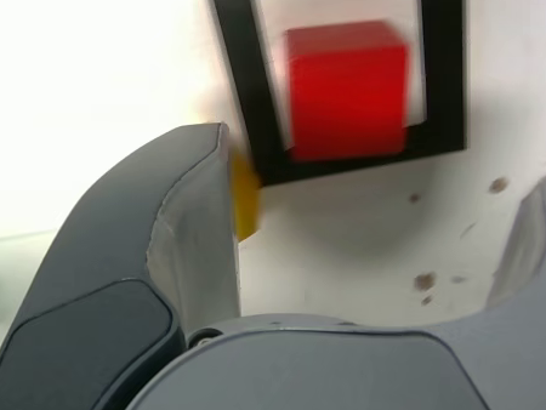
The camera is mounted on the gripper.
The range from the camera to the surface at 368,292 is 27 centimetres.
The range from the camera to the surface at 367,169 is 23 centimetres.
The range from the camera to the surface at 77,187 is 23 centimetres.
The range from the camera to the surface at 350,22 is 19 centimetres.
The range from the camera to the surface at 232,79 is 20 centimetres.
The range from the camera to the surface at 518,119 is 22 centimetres.
